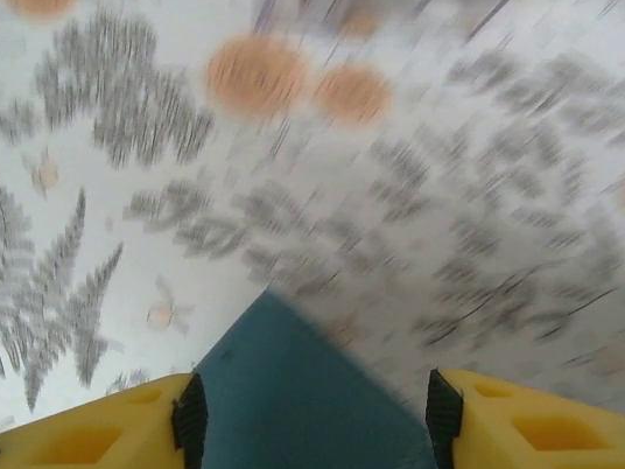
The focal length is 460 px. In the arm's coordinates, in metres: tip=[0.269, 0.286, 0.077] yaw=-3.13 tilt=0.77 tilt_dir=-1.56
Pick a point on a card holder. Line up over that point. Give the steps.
Card holder: at (309, 400)
Where the gripper would land: (316, 386)
Gap right in the picture ~ -0.002 m
Gap up in the picture ~ -0.004 m
Picture right, in the arm's axes = (cos(yaw), sin(yaw)) = (cos(-3.13), sin(-3.13)) = (-1.000, -0.012)
Picture up, in the arm's axes = (-sin(yaw), cos(yaw)) = (0.012, -1.000)
Move = gap right * picture right + gap up * picture up = -0.002 * (-1.000, -0.012) + (-0.004) * (0.012, -1.000) = (0.002, 0.004) m
Target = tip + move = (0.269, 0.286) + (0.002, 0.004) = (0.271, 0.290) m
Distance to move = sqrt(0.002**2 + 0.004**2) = 0.004 m
Already lined up (within 0.02 m)? 0.004 < 0.02, so yes
